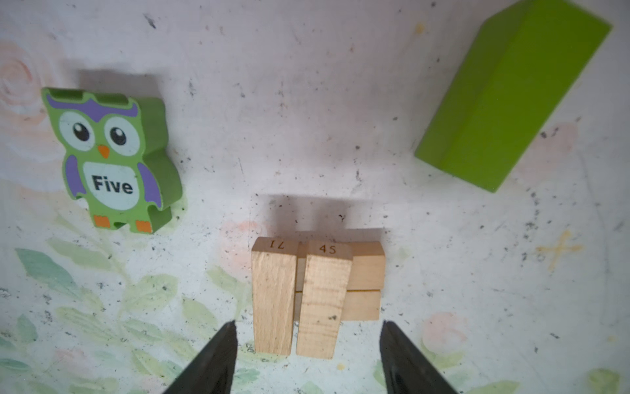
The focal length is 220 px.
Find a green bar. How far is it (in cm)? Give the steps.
Pixel: (511, 98)
Edges: (466, 57), (549, 116)
Span in the image = √((549 − 466)² + (116 − 57)²) = 102 px
Actual span ≈ 4.0 cm
Distance from the camera = focal length × actual span / span in the image = 220 × 4.0 / 102 = 8.6 cm
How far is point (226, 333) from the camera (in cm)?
8.4
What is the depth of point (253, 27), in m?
0.104
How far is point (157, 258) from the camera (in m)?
0.159
